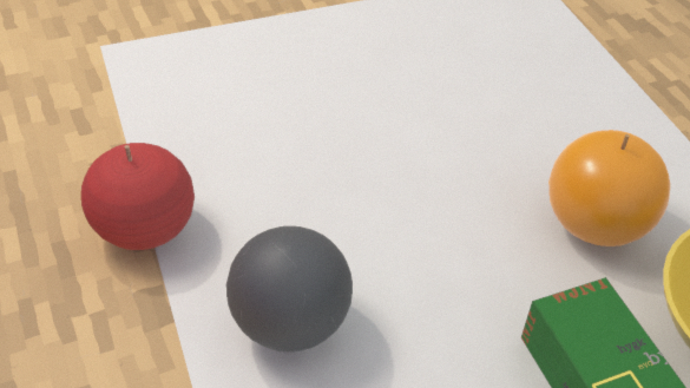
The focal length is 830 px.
How far does the camera sit from the ball at (289,288) (centimeters)? Roughly is fine. Say it as you would aloud.

Forty-one centimetres

From the camera, how far is the spot at pixel (681,238) (centimeters)? Roughly is fine. Say it as you would aloud.

Forty-six centimetres

Can you estimate how far the spot at pixel (218,86) is from the ball at (289,288) (centimeters)? Roughly is fine. Say it as you would aloud.

Twenty-four centimetres

Camera-to-spot at pixel (577,379) range (centimeters)? Roughly is fine. Say it as you would aloud.

Forty-one centimetres

